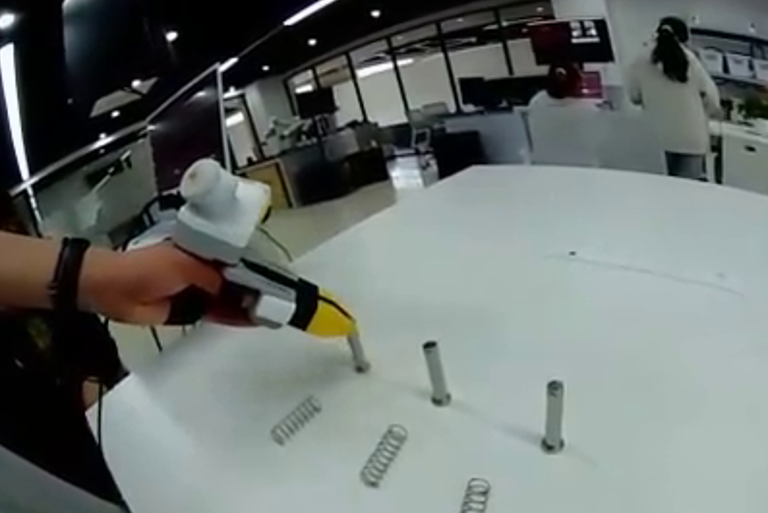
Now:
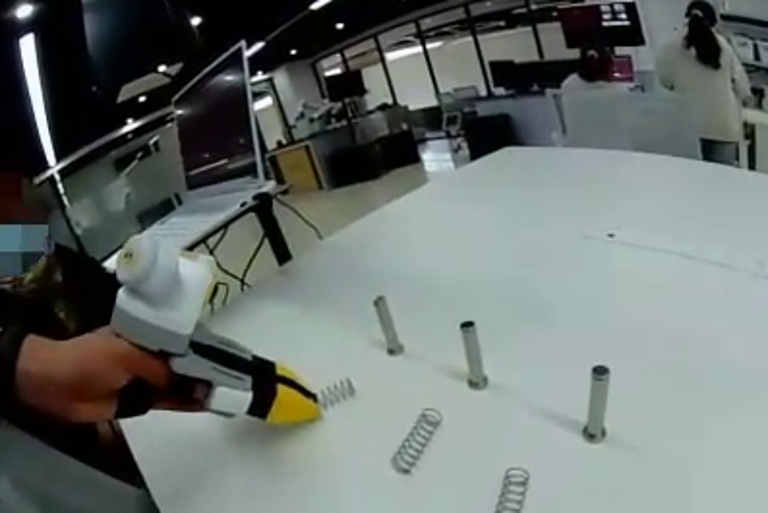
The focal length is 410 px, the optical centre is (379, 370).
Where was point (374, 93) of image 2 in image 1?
[344, 110]
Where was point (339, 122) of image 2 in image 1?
[309, 140]
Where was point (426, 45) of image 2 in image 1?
[397, 62]
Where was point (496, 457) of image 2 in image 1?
[458, 469]
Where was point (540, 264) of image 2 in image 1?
[503, 282]
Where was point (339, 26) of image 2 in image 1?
[312, 42]
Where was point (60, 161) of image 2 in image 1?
[34, 175]
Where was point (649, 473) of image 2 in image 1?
[607, 480]
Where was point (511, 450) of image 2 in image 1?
[473, 462]
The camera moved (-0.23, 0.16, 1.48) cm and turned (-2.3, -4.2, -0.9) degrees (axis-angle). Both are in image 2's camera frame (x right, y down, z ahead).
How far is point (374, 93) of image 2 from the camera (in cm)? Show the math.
In image 1: (344, 110)
Lens distortion: too large to triangulate
Estimated depth ≈ 493.3 cm
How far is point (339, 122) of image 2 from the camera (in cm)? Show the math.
In image 1: (309, 140)
Lens distortion: too large to triangulate
Estimated depth ≈ 458.4 cm
